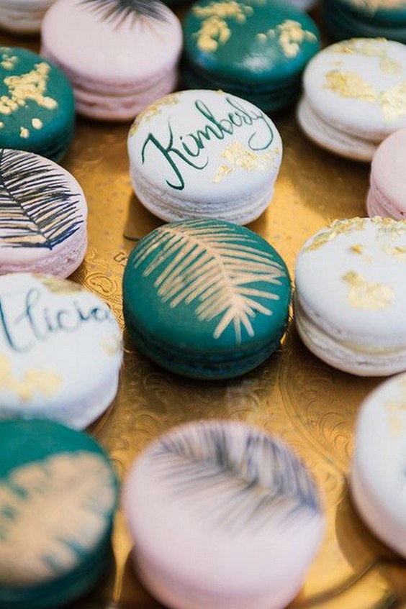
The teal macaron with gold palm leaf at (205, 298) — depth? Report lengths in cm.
35.7 cm.
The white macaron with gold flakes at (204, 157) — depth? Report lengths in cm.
39.2 cm.
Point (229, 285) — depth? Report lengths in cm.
36.0 cm.
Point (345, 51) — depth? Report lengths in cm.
43.9 cm.
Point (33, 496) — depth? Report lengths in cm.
31.1 cm.
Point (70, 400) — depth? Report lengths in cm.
34.1 cm.
